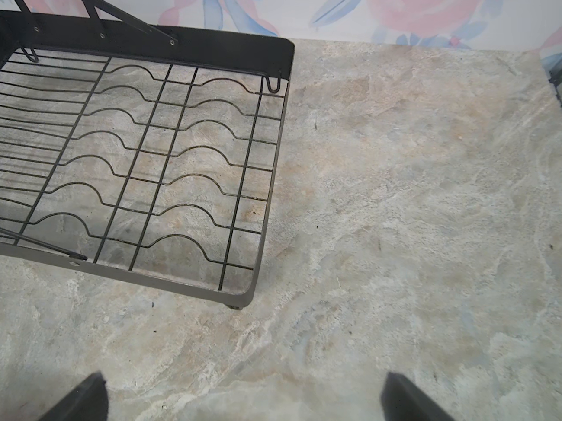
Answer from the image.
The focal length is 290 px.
**Question:** Relative to the surface at column 302, row 401, how far back does the surface at column 519, row 279 sit? Report lengths in metres. Round it. Reply in plain English.
**Answer:** About 0.07 m.

**Question:** Say which is nearer to the lens: the surface at column 22, row 157 or the surface at column 538, row 381. Reply in plain English.
**Answer:** That would be the surface at column 538, row 381.

**Question:** the depth at the surface at column 31, row 313? Report lengths in metres. Round it. Reply in plain English.
**Answer:** About 0.26 m from the camera.

**Question:** So how far away from us is the surface at column 30, row 294 in this picture? Report lengths in metres. Round it. Reply in plain English.
**Answer:** Estimated at 0.27 m.

**Question:** In the actual world, the surface at column 519, row 279 is how far from the surface at column 30, row 294? Report lengths in metres. Round it. Reply in plain English.
**Answer:** ~0.50 m

**Question:** Depth to the surface at column 239, row 129, please. Report lengths in metres. Round it. Reply in plain English.
**Answer:** Its depth is about 0.35 m.

